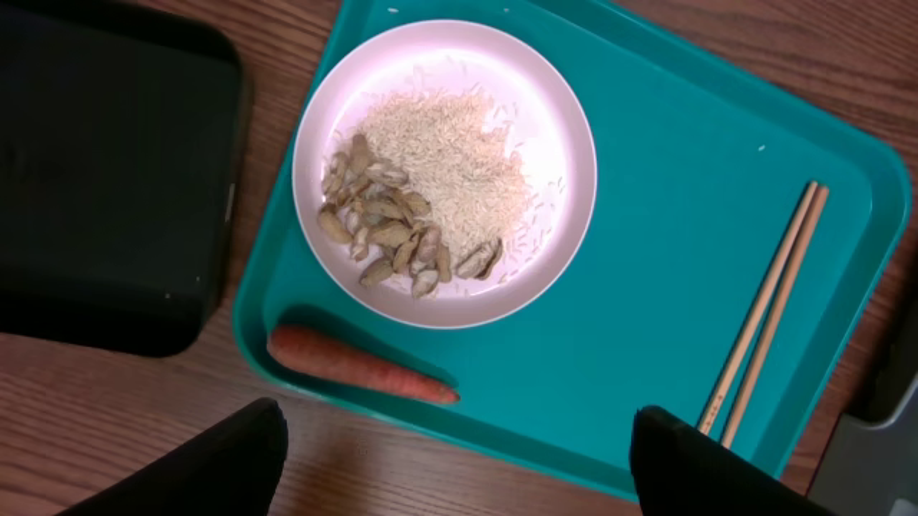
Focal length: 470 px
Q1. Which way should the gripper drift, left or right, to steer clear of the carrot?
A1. right

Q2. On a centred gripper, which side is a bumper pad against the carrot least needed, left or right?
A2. right

